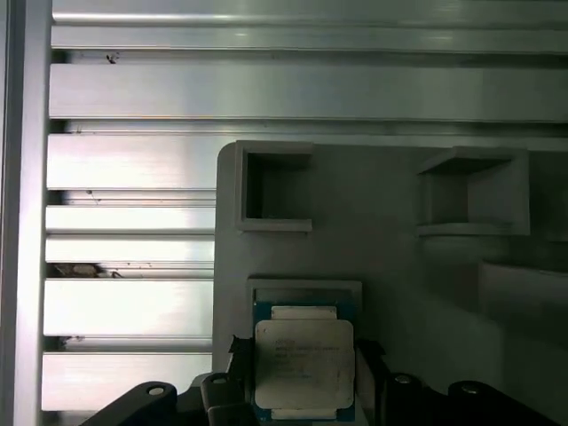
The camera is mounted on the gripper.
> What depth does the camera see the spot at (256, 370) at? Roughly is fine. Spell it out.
fifteen centimetres
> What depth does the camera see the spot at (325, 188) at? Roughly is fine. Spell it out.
nineteen centimetres
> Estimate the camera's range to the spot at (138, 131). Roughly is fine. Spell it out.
nineteen centimetres
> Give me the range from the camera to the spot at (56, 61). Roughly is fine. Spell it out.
twenty centimetres
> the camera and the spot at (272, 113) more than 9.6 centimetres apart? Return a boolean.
true
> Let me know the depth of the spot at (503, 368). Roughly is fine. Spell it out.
eighteen centimetres
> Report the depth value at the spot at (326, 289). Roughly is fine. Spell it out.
seventeen centimetres
